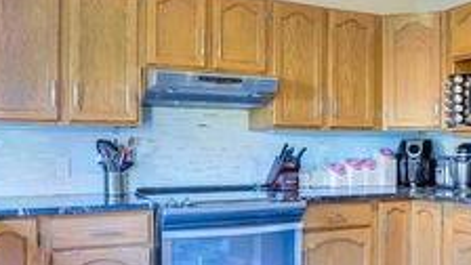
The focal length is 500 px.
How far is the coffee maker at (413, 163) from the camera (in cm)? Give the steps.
Endpoints: (415, 138), (415, 188)
Actual size ≈ 34.5 cm
Size in pixels = 188 - 138 = 50 px
Distance = focal length * actual size / size in pixels = 500 * 34.5 / 50 = 345.0 cm
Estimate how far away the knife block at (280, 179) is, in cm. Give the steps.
Endpoints: (265, 185), (300, 185)
Actual size ≈ 22.0 cm
Size in pixels = 300 - 265 = 35 px
Distance = focal length * actual size / size in pixels = 500 * 22.0 / 35 = 314.3 cm
